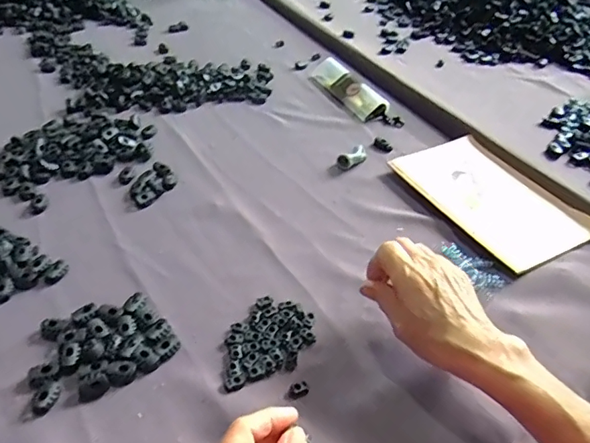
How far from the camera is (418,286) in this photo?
0.371 meters

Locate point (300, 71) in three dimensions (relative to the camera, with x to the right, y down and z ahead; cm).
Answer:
(0.8, -25.2, 82.6)

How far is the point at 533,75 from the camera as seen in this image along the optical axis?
0.829 m

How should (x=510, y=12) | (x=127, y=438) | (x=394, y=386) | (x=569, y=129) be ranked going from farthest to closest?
1. (x=510, y=12)
2. (x=569, y=129)
3. (x=394, y=386)
4. (x=127, y=438)

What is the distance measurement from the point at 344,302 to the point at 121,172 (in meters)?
0.305

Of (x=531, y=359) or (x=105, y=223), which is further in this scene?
(x=105, y=223)

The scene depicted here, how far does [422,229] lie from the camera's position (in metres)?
0.544

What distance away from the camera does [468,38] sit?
2.985ft

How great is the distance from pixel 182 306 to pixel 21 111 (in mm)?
413

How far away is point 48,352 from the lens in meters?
0.400

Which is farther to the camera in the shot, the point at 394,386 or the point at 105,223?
the point at 105,223

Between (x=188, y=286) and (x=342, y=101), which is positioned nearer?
(x=188, y=286)

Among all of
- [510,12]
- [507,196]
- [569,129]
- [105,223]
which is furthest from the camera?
[510,12]

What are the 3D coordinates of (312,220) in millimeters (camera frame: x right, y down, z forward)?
(20, -1, 550)

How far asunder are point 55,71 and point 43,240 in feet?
1.277

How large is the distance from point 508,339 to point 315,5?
0.866 meters

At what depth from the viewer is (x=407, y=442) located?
358 millimetres

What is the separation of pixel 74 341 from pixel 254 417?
18.6 cm

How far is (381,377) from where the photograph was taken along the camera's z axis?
15.79 inches

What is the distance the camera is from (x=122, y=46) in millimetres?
856

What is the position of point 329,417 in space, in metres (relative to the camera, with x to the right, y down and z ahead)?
(0.026, 0.149, 0.372)

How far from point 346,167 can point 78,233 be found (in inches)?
12.73

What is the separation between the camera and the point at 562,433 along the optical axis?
333 millimetres
